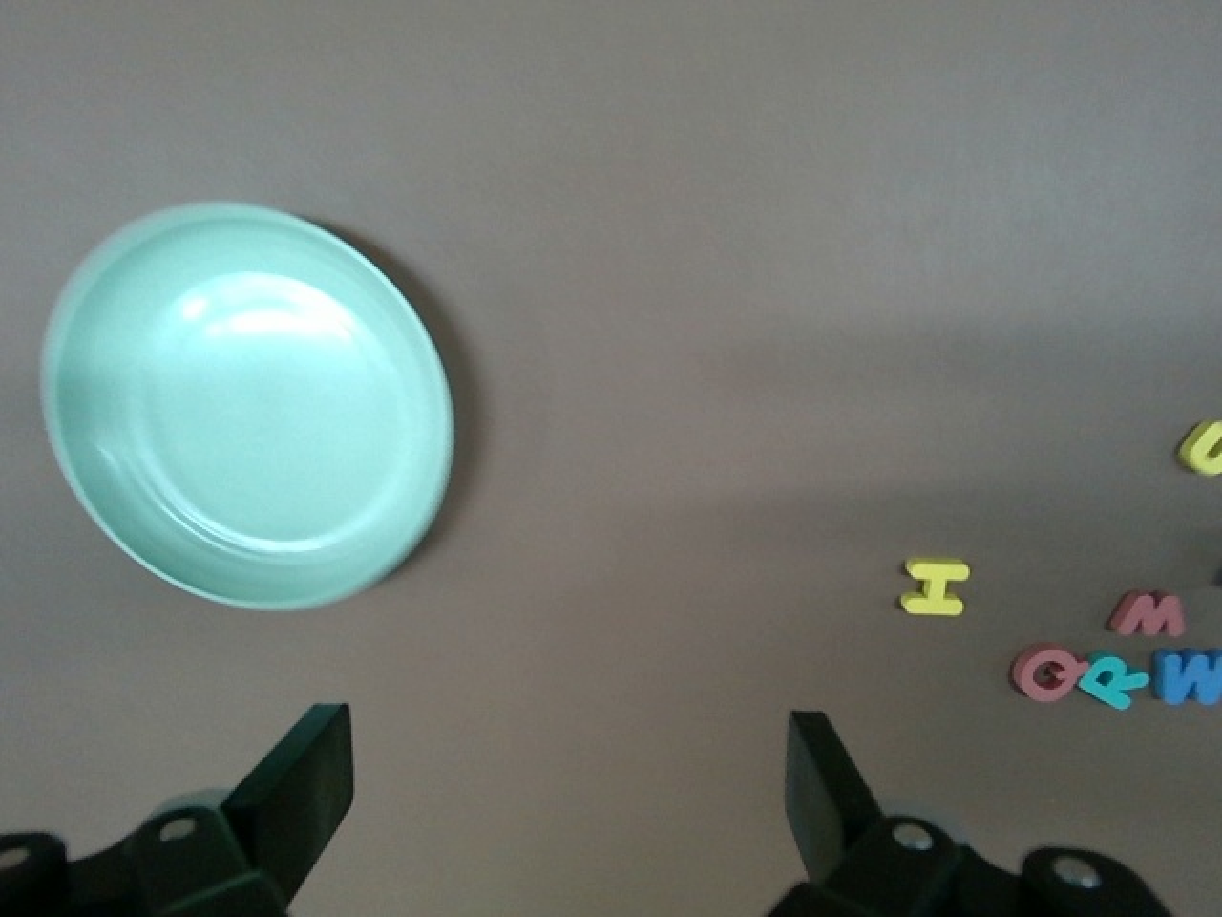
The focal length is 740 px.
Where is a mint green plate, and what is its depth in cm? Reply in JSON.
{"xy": [249, 409], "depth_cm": 38.1}
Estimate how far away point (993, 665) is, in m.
0.418
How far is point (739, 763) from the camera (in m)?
0.432
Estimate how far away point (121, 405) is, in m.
0.378
